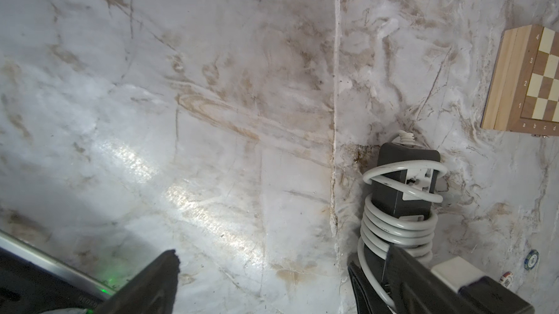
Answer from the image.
approach-axis distance from the jaw tips to the wooden chessboard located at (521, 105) (cm):
20
offset from gripper axis to the wooden chessboard (cm; use signs: + is right and up):
[+31, +0]
